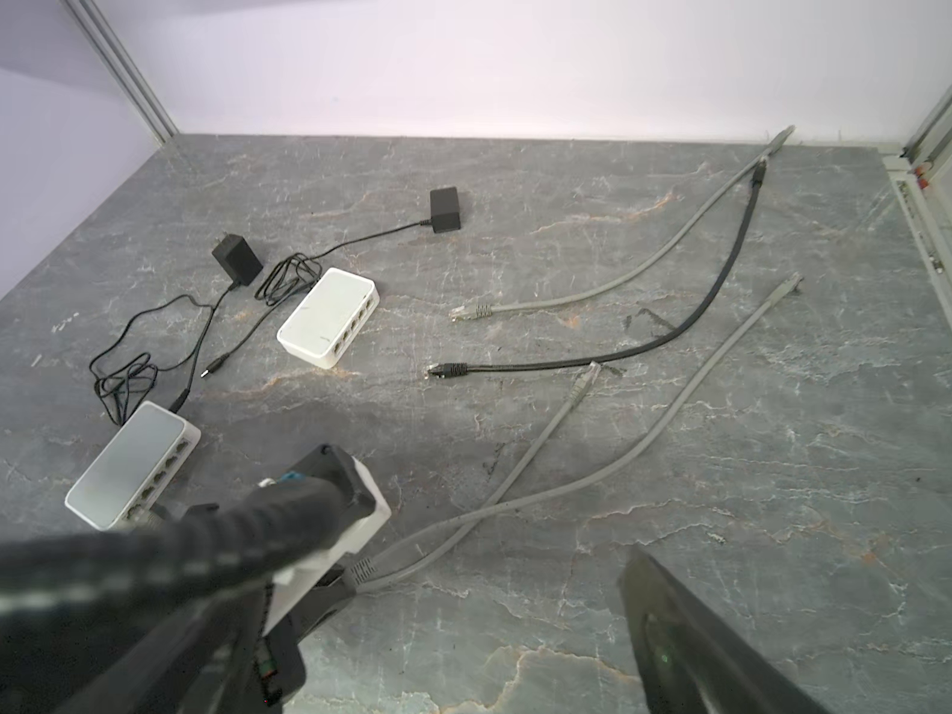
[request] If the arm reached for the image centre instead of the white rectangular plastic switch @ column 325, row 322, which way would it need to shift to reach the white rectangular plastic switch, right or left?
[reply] left
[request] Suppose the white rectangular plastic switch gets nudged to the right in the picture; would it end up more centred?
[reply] yes
